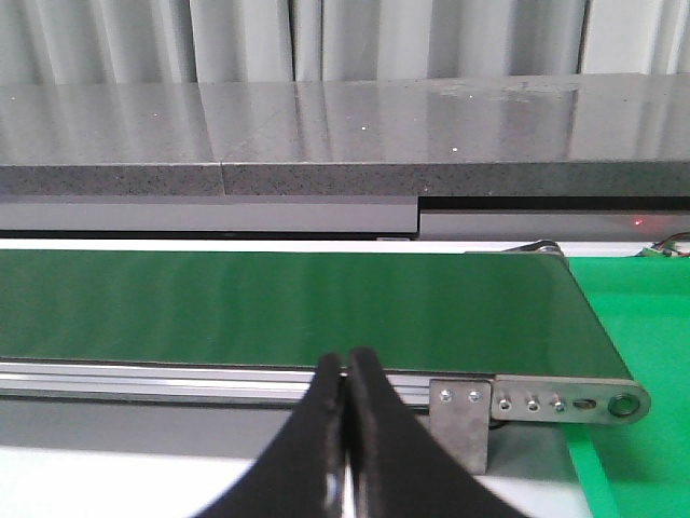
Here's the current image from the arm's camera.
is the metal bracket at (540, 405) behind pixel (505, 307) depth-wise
Nope.

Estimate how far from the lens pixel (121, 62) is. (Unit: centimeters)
Approximately 123.4 centimeters.

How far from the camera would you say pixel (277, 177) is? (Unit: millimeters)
I'd estimate 597 millimeters.

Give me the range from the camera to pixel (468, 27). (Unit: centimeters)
Its depth is about 110.1 centimeters.

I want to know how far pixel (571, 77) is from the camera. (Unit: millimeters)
Looks like 1081 millimeters.

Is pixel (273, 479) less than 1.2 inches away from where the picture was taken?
Nope.

